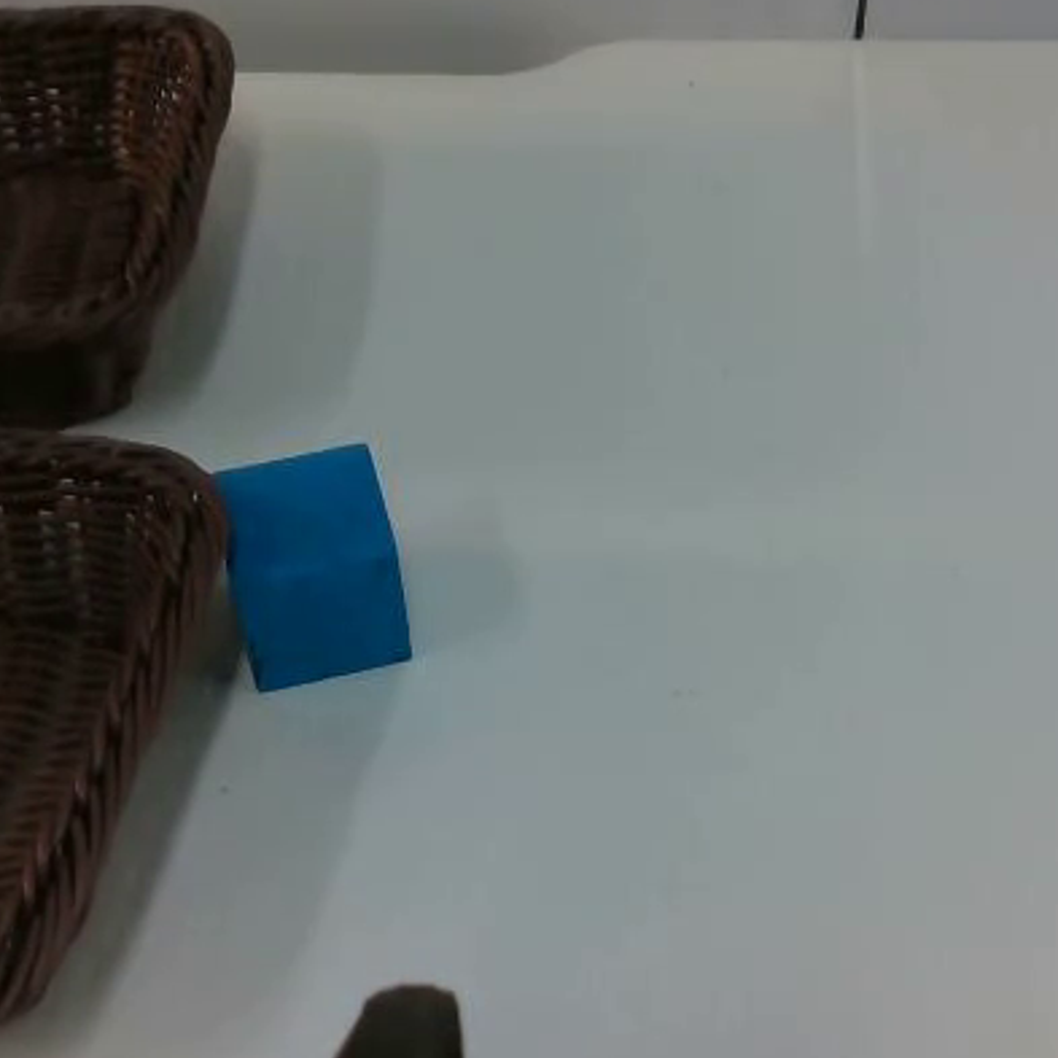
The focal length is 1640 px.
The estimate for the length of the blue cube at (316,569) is 0.068 meters.
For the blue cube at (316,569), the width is 0.048 meters.
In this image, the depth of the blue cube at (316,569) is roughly 0.469 meters.
